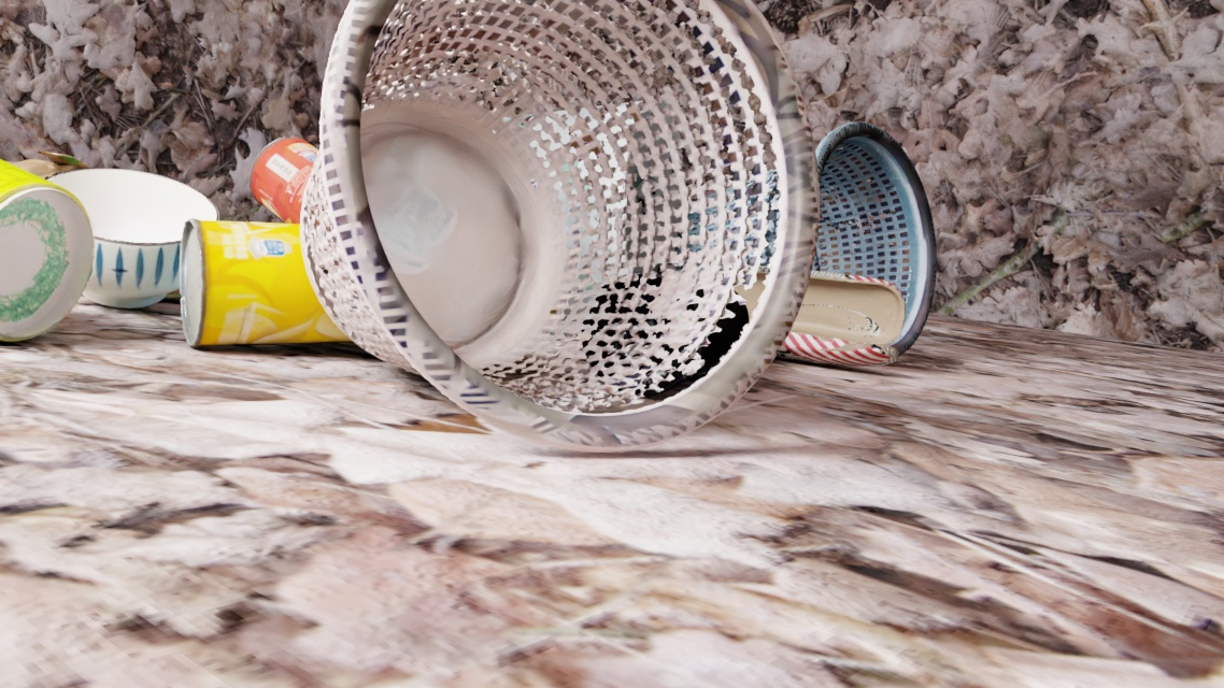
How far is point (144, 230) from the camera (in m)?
0.637
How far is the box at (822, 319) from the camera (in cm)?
83.9
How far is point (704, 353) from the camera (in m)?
0.618
